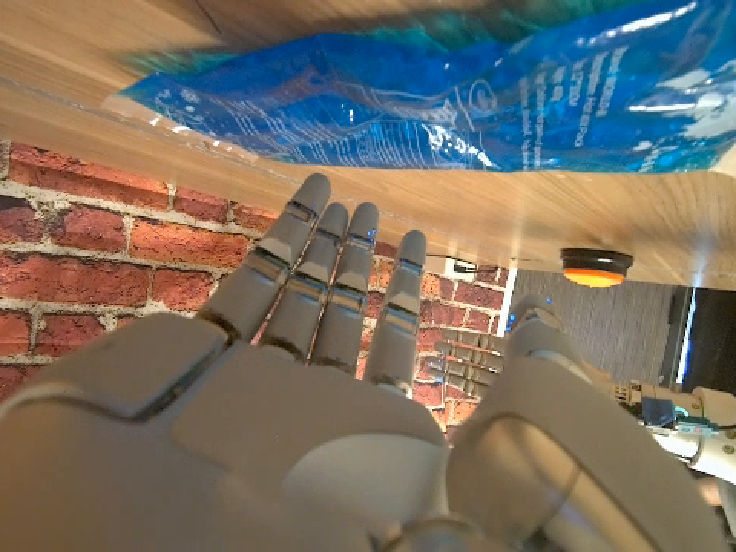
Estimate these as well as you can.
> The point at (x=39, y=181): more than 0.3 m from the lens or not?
yes
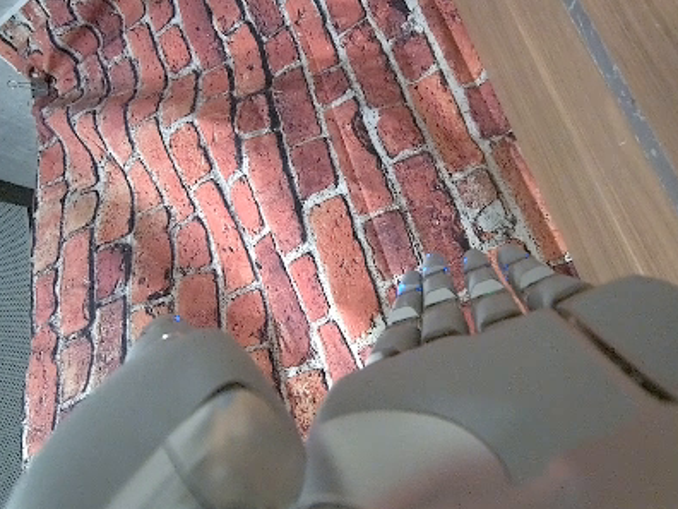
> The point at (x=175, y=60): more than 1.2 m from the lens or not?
no
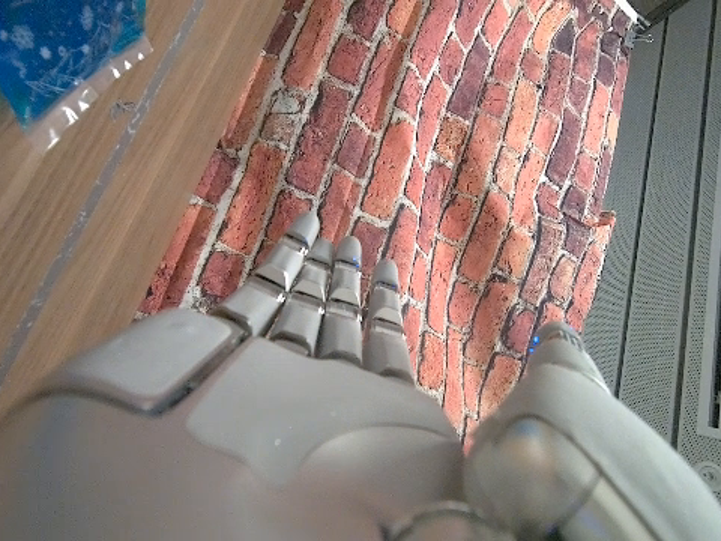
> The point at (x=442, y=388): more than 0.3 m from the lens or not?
yes
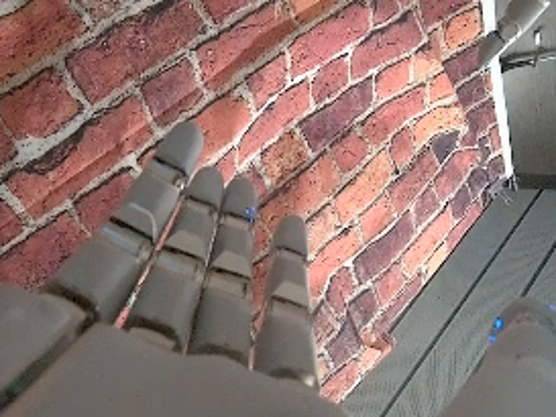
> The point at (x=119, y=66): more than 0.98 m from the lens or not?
no
